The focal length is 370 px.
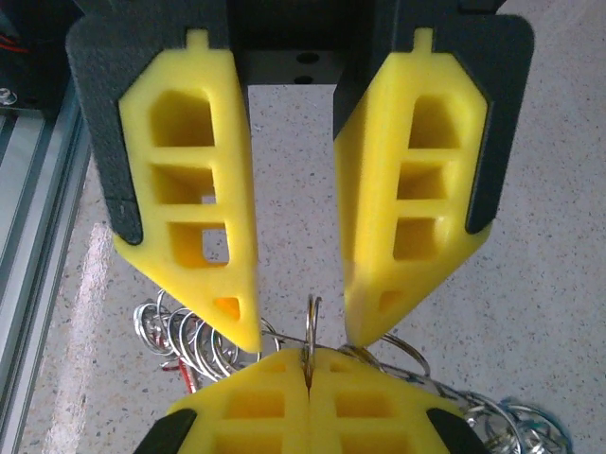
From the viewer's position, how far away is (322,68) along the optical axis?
106 millimetres

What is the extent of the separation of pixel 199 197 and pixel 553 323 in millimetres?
359

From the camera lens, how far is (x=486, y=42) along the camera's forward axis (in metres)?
0.06

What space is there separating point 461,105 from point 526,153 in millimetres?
412

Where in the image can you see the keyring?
(312, 324)

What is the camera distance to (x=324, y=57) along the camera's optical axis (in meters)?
0.10

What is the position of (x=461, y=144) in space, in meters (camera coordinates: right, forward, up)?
(0.030, 0.070, 0.016)

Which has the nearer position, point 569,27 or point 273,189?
point 273,189

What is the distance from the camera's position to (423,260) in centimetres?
7.7

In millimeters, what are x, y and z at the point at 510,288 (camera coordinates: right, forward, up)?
(188, 335, -53)

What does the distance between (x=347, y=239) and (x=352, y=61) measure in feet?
0.14

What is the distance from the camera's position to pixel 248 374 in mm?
76

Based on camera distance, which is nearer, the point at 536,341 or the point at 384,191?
the point at 384,191

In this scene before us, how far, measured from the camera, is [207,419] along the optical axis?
61mm

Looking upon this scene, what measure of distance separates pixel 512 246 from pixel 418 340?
0.468ft

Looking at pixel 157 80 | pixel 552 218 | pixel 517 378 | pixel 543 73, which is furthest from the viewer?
pixel 543 73

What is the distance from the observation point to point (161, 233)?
0.07m

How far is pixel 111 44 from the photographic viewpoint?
59 millimetres
